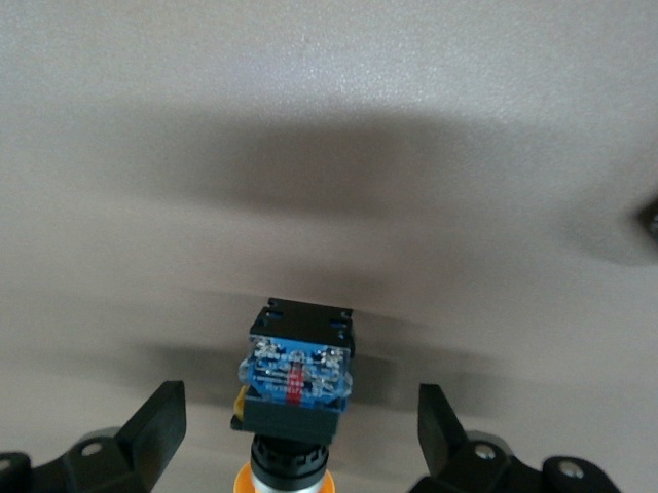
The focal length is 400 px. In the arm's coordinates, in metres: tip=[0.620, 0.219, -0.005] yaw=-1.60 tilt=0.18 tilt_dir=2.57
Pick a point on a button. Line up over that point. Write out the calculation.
Button: at (297, 395)
Going straight down, the gripper lands at: (305, 392)
Offset right in the image ~ 0.002 m
Offset up in the image ~ 0.021 m
Image right, in the arm's axes = (cos(yaw), sin(yaw)) = (cos(-1.60), sin(-1.60)) = (-0.029, -1.000)
Image up, in the arm's axes = (-sin(yaw), cos(yaw)) = (1.000, -0.029)
Move = offset right * image right + offset up * image up = 0.002 * (-0.029, -1.000) + 0.021 * (1.000, -0.029) = (0.021, -0.003) m
Goal = tip + move = (0.620, 0.219) + (0.021, -0.003) = (0.641, 0.216) m
Length of the move = sqrt(0.021**2 + (-0.003)**2) = 0.021 m
Lined up before moving (within 0.02 m)? 0.021 >= 0.02, so no
